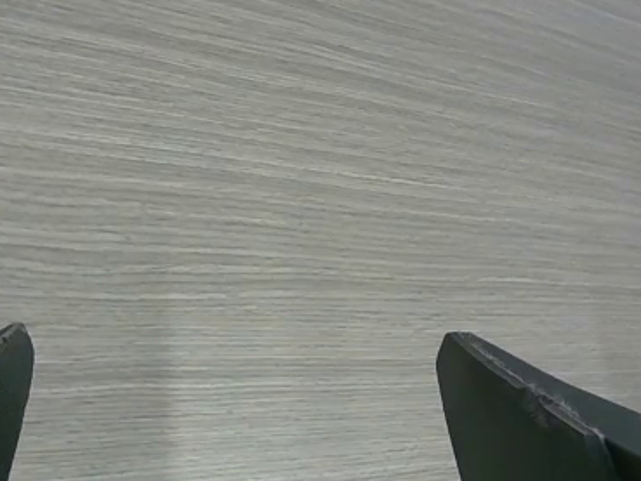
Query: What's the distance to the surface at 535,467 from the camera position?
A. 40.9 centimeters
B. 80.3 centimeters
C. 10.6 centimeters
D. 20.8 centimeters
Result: C
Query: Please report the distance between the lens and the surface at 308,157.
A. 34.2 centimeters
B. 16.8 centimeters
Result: A
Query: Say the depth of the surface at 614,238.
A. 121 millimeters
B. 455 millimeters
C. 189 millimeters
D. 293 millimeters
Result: B
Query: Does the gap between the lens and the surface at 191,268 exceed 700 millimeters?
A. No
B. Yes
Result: A
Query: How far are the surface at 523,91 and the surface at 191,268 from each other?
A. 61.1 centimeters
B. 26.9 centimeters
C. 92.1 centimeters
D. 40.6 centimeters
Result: B
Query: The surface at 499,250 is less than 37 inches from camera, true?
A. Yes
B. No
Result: A
